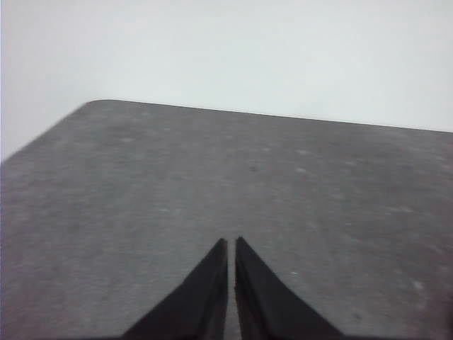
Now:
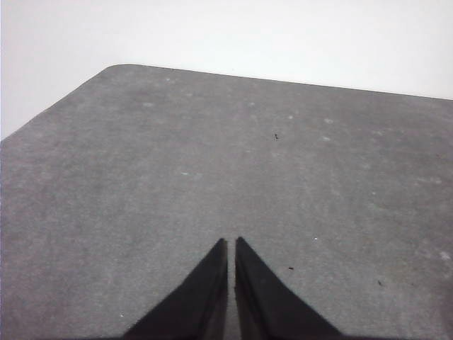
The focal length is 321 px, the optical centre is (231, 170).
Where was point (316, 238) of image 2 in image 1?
[293, 272]
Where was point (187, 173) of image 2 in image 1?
[166, 210]
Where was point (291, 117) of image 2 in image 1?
[267, 149]
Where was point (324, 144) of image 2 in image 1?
[299, 176]
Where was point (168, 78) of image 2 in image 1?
[146, 113]
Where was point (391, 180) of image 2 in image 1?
[364, 210]
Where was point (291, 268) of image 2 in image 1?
hidden
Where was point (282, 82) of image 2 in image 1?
[257, 115]
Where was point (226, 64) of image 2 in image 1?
[204, 99]
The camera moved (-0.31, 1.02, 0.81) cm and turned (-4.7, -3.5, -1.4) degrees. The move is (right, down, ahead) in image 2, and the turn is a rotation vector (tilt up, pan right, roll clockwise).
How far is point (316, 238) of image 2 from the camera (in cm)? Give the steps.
Match in image 1: (293, 272)
Lens distortion: small
Corrected for the turn = (293, 272) rotated by (4.7, 3.5, 1.4) degrees = (310, 247)
Parallax in y = 247 - 238 = 9 px, too small to triangulate
Depth by eye ~ 30.6 cm
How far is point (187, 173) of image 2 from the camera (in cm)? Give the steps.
Match in image 1: (166, 210)
Lens distortion: small
Corrected for the turn = (166, 210) rotated by (4.7, 3.5, 1.4) degrees = (186, 182)
Parallax in y = 182 - 173 = 9 px, too small to triangulate
Depth by eye ~ 37.6 cm
